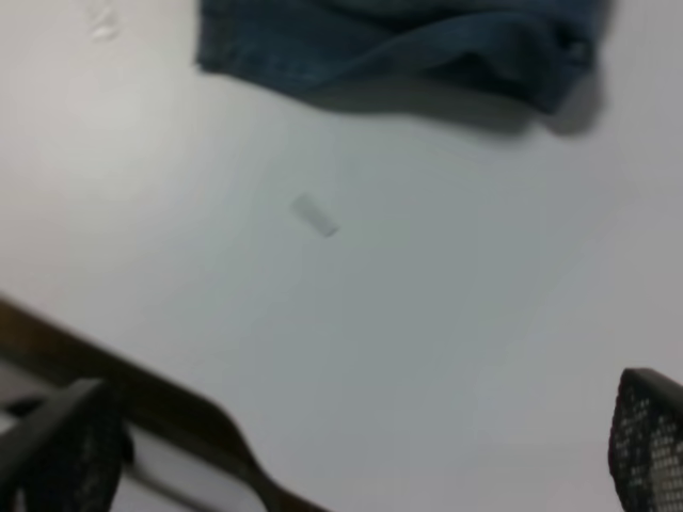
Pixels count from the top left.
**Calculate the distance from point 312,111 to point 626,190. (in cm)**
19.1 centimetres

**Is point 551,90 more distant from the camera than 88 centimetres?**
nope

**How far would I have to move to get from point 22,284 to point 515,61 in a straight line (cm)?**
31.2 centimetres

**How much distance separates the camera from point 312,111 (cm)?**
39.3 centimetres

